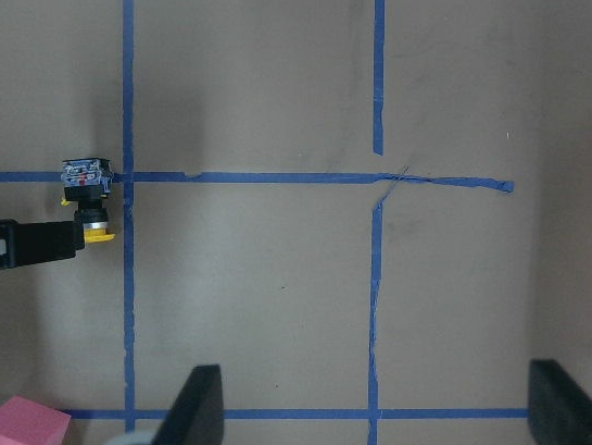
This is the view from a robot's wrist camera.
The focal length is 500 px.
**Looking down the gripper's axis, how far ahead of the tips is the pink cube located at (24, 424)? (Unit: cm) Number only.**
27.9

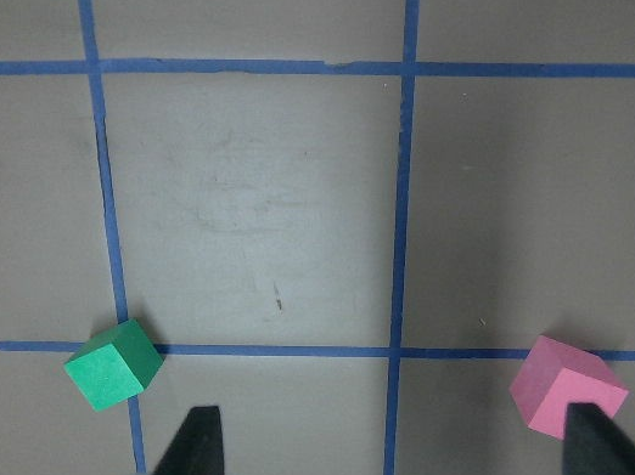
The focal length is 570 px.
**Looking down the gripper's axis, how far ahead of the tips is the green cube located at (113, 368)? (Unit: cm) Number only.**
27.5

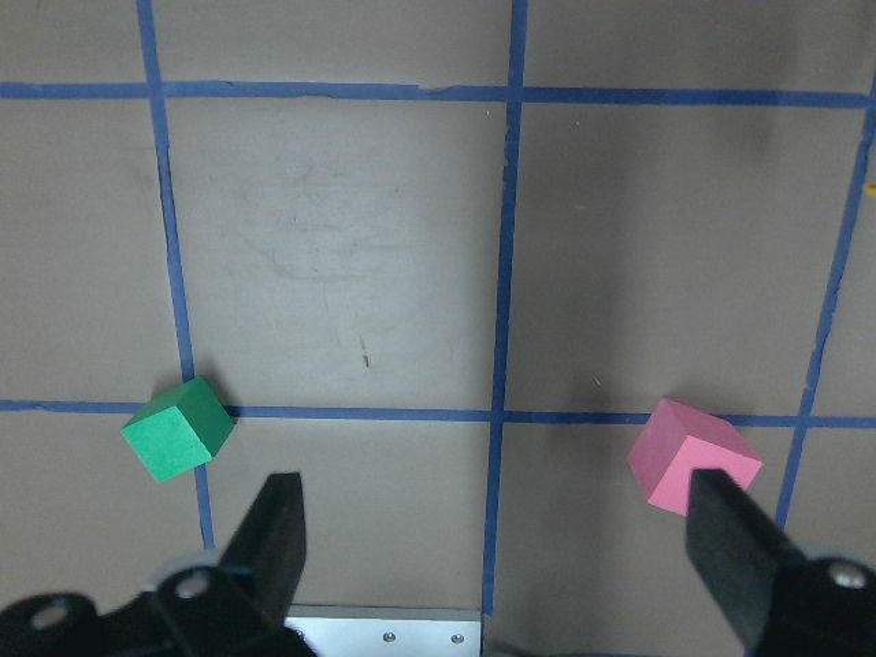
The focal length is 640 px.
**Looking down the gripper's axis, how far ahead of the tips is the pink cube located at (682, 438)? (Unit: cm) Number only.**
27.5

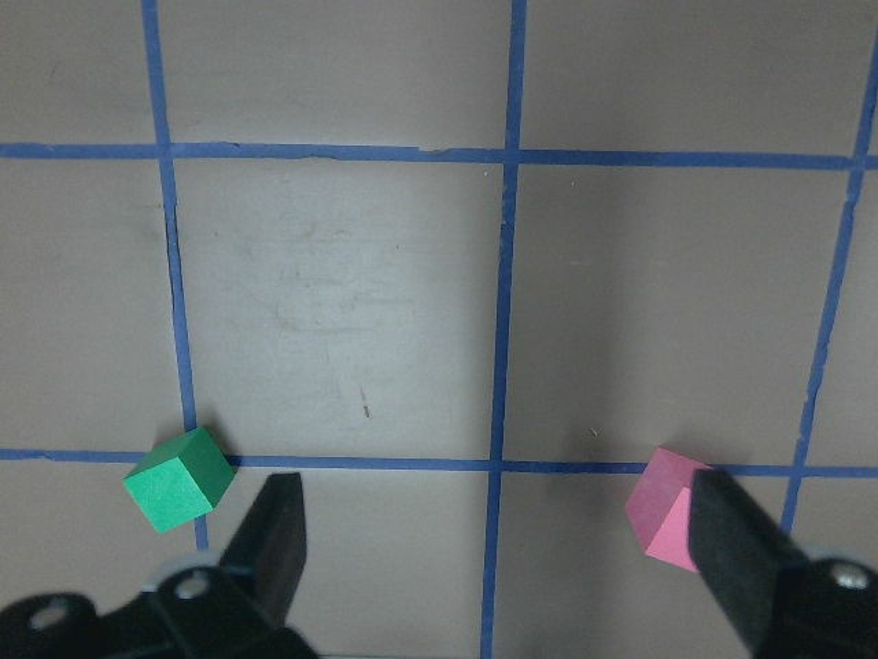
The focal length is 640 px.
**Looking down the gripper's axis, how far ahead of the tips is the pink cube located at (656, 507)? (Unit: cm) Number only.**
28.9

